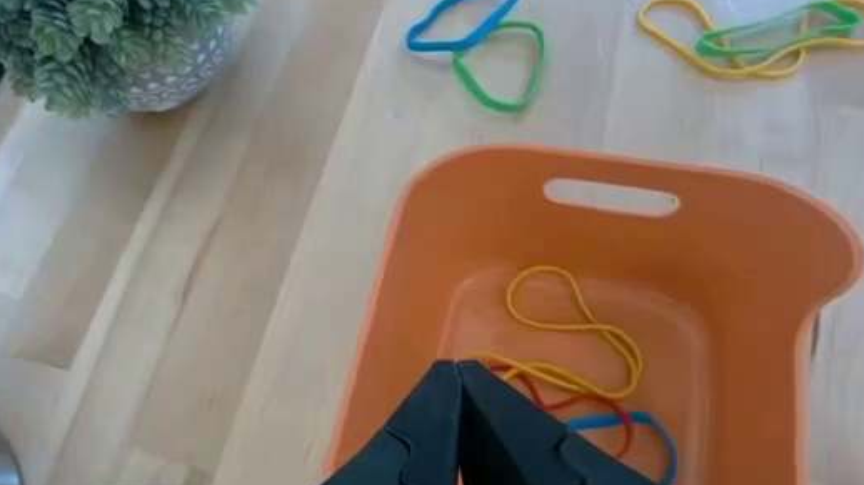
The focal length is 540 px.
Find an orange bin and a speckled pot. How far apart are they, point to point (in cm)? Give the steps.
Orange bin: at (711, 275), depth ≈ 21.7 cm
Speckled pot: at (162, 90), depth ≈ 28.9 cm
Offset in the image plane ≈ 27.2 cm
Depth offset = 28.9 − 21.7 = 7.2 cm
Total distance = √(offset in the image plane² + depth offset²) = √(27.2² + 7.2²) = 28.1 cm
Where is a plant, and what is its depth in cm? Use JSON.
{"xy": [74, 37], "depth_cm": 22.4}
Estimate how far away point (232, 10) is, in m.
0.27
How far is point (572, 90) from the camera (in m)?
0.29
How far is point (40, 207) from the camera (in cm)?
30.8
